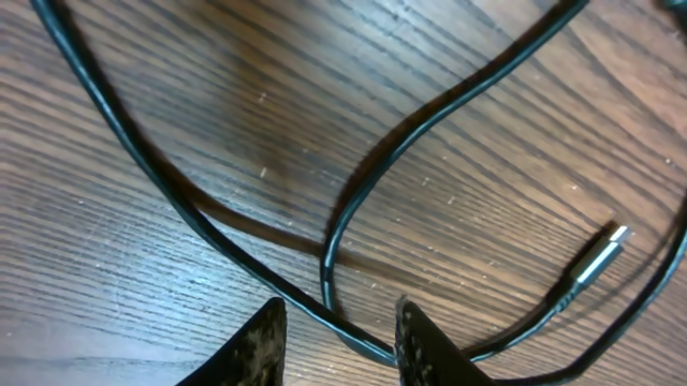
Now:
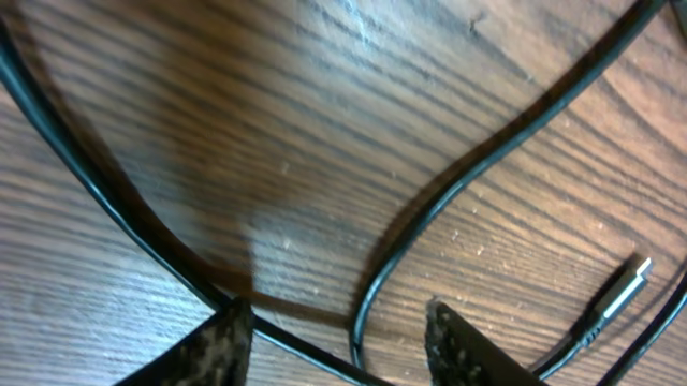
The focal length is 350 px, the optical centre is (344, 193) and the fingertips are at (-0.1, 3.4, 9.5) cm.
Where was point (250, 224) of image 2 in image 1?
[227, 149]
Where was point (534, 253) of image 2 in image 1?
[505, 209]
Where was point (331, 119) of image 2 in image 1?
[305, 53]
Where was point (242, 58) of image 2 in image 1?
out of view
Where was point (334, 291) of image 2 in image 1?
[306, 226]
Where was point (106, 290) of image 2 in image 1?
[101, 201]
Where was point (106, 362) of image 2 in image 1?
[97, 273]
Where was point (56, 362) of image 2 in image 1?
[53, 266]
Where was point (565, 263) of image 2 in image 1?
[538, 223]
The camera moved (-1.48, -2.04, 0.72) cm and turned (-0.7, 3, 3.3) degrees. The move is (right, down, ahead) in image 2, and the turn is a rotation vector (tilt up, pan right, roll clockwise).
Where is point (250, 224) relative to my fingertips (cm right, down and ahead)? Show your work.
In image 1: (227, 149)
Lens distortion: small
Without the rotation = (227, 149) rotated by (0.7, -3, -3.3) degrees = (204, 151)
Disparity in y = 151 - 224 = -73 px
Pixels from centre = 151 - 193 = -42 px
Depth = (focal length · move down - pixels from centre · move ahead) / disparity = (350 · (-2.04) - (-42) · 0.72) / (-73) = (-714 - (-30.24)) / (-73) = -683.76 / (-73) = 9.4 cm
Right of the camera = (x - centre x) · depth / focal length = (250 - 344) · 9.4 / 350 = -2.5 cm
Down from the camera = (y - centre y) · depth / focal length = (224 - 193) · 9.4 / 350 = 0.8 cm
Offset = (right, down, depth) - fingertips = (-2.5, 0.8, 9.4) - (-0.1, 3.4, 9.5) = (-2.4, -2.6, -0.1) cm
Between the fingers? no
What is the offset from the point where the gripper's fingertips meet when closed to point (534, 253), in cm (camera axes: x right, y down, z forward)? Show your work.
In image 1: (505, 209)
Lens distortion: small
Without the rotation = (505, 209) rotated by (0.7, -3, -3.3) degrees = (484, 196)
Disparity in y = 196 - 253 = -57 px
Pixels from centre = 196 - 193 = 3 px
Depth = (focal length · move down - pixels from centre · move ahead) / disparity = (350 · (-2.04) - 3 · 0.72) / (-57) = (-714 - 2.16) / (-57) = -716.16 / (-57) = 12.6 cm
Right of the camera = (x - centre x) · depth / focal length = (534 - 344) · 12.6 / 350 = 6.8 cm
Down from the camera = (y - centre y) · depth / focal length = (253 - 193) · 12.6 / 350 = 2.2 cm
Offset = (right, down, depth) - fingertips = (6.8, 2.2, 12.6) - (-0.1, 3.4, 9.5) = (6.9, -1.2, 3.1) cm
Between the fingers? no
